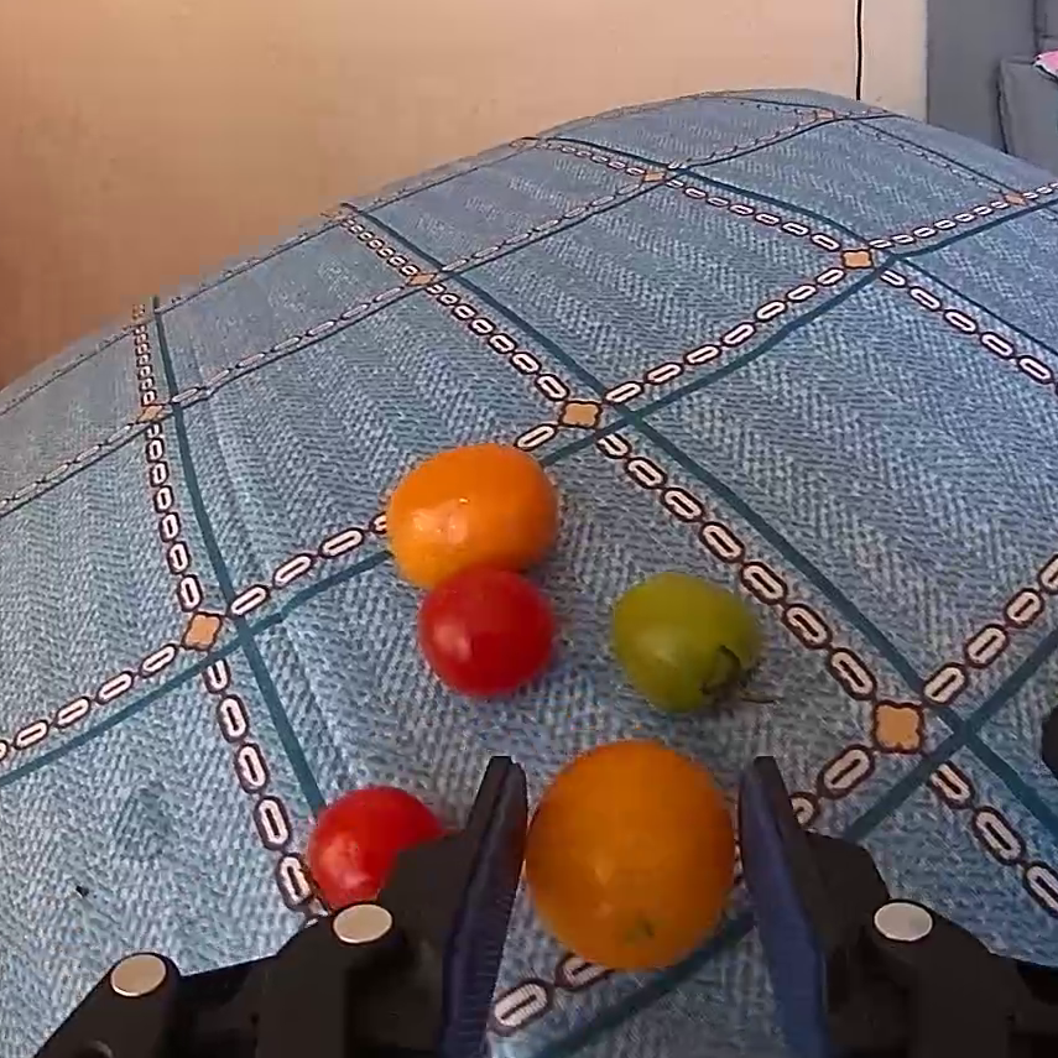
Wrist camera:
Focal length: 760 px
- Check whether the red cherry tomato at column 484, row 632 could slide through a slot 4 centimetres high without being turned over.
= Yes.
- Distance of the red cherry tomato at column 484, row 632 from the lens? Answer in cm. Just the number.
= 15.3
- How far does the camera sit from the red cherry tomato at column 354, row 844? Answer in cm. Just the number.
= 12.5
